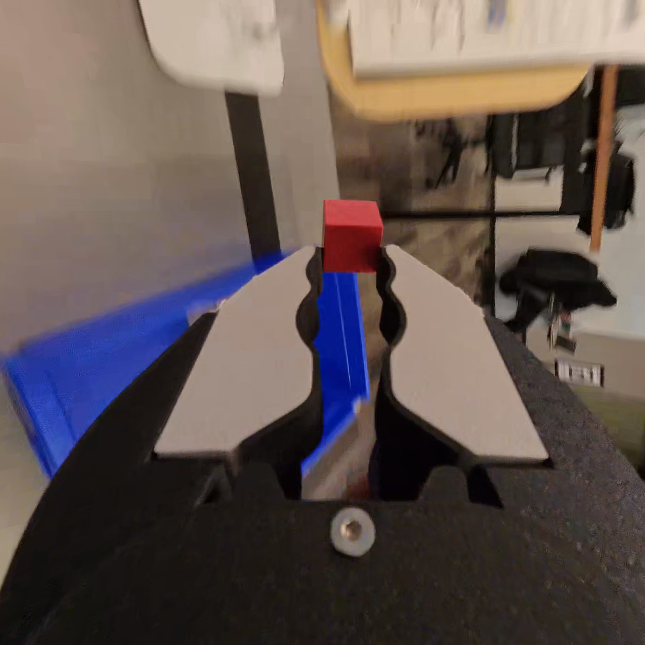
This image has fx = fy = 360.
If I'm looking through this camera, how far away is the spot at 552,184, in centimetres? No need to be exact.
344 centimetres, roughly.

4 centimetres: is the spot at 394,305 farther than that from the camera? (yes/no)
yes

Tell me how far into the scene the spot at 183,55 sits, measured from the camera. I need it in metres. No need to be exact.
0.32 metres from the camera.

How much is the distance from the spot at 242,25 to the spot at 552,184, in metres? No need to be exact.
Around 4.11 metres.

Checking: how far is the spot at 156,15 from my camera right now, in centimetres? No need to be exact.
I'd say 29 centimetres.

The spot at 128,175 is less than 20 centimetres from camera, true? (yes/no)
no

